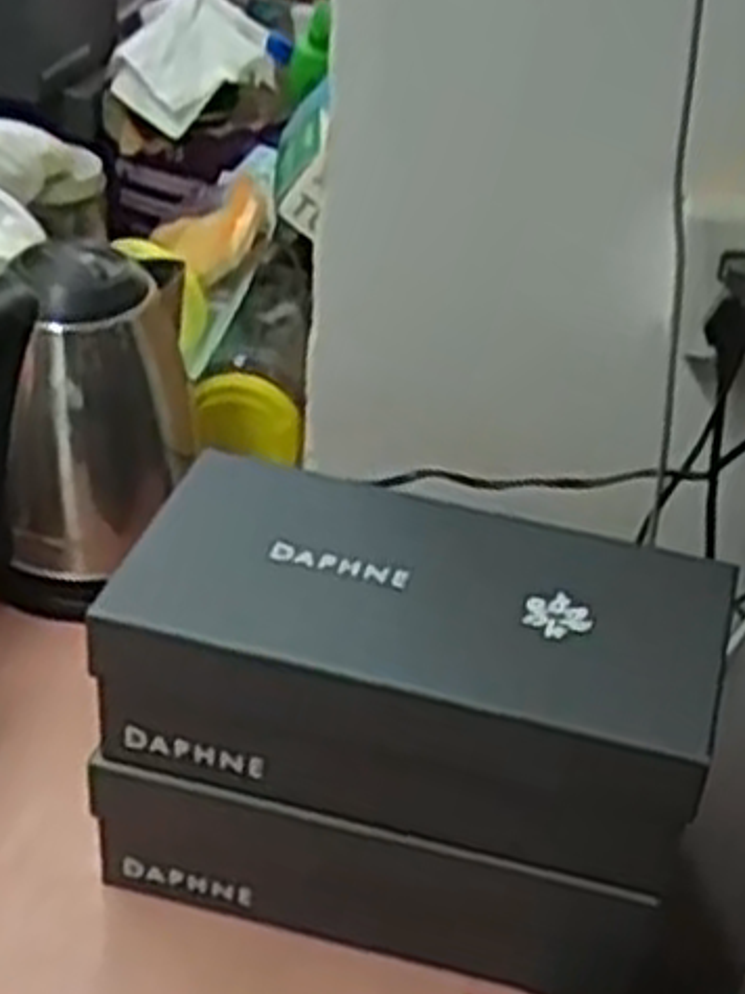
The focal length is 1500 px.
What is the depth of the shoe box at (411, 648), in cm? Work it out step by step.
Edge pixels: (99, 599), (715, 737)
Real size ≈ 32.2 cm
Size in the image = √((715 - 99)² + (737 - 599)²) = 631 px
Distance from the camera = focal length · real size / size in the image = 1500 · 32.2 / 631 = 76.5 cm
